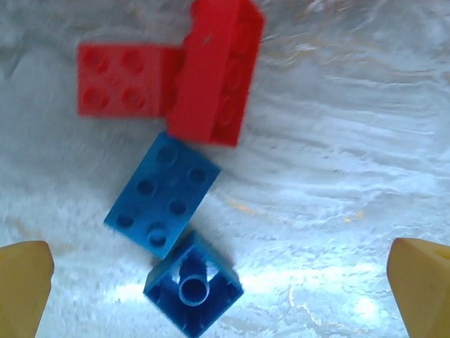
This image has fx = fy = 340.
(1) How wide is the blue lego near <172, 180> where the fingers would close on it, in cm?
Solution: Approximately 3.1 centimeters.
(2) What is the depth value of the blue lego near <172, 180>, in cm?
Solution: Approximately 14.7 centimeters.
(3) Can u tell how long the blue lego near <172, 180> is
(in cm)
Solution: Approximately 4.7 centimeters.
